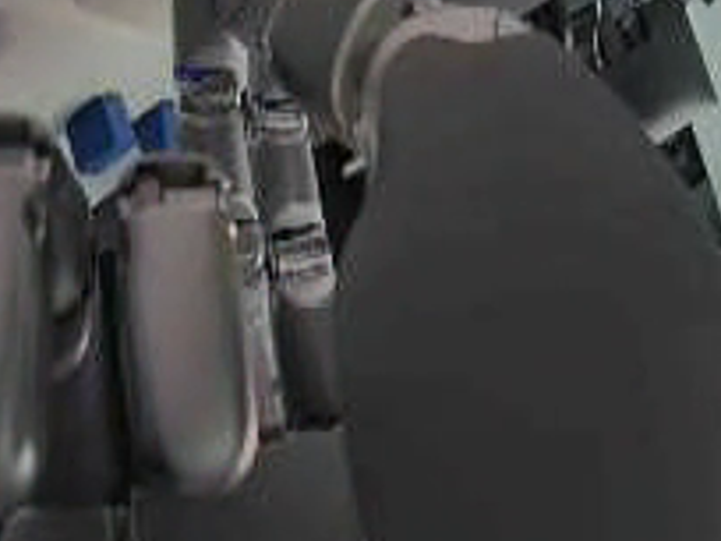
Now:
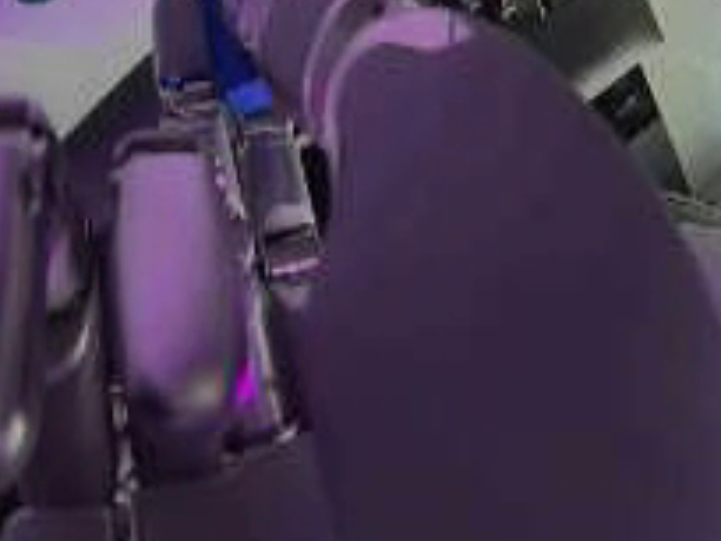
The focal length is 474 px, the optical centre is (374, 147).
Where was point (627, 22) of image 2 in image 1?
[682, 82]
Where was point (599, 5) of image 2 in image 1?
[655, 60]
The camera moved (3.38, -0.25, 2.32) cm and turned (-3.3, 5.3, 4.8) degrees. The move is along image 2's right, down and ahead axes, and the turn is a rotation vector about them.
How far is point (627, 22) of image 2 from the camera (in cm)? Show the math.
Match in image 1: (682, 82)
Lens distortion: too large to triangulate
Depth ≈ 141.0 cm
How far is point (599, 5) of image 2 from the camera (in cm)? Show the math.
Match in image 1: (655, 60)
Lens distortion: too large to triangulate
Depth ≈ 142.0 cm
